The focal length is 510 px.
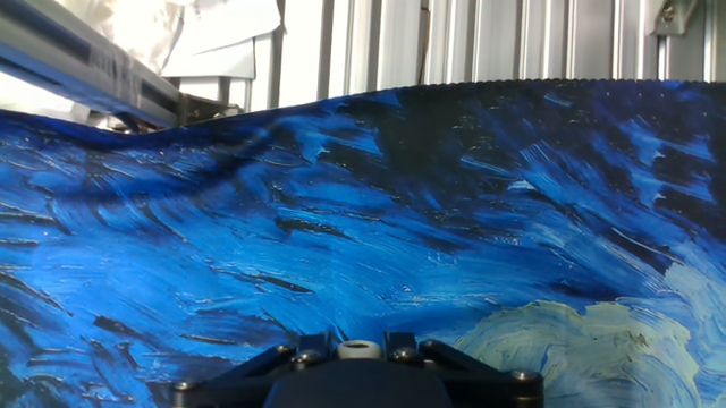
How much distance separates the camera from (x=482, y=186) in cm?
41.6

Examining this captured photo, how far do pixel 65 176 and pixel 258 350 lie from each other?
20.3 centimetres

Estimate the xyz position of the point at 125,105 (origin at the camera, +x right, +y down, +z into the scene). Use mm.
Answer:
(-135, -53, 289)

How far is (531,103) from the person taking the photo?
41.8 centimetres

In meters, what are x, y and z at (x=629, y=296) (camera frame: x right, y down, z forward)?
(0.213, 0.078, 0.417)

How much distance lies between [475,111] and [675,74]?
0.171 metres

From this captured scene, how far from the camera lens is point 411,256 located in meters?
0.412

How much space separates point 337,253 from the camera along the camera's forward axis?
1.344 feet

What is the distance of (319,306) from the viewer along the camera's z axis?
40.8 cm

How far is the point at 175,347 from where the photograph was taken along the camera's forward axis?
0.401 metres

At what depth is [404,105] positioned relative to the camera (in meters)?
0.410

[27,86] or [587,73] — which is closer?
[27,86]

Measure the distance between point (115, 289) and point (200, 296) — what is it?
0.214 ft

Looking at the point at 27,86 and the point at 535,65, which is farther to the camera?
the point at 535,65

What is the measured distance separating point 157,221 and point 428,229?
214 mm

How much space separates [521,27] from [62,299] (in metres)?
0.423

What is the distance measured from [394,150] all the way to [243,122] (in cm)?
12.0

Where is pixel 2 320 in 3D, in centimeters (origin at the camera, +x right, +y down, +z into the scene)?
(-27.9, 9.2, 39.3)

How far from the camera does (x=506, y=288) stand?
1.356 feet

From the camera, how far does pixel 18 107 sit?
378 millimetres
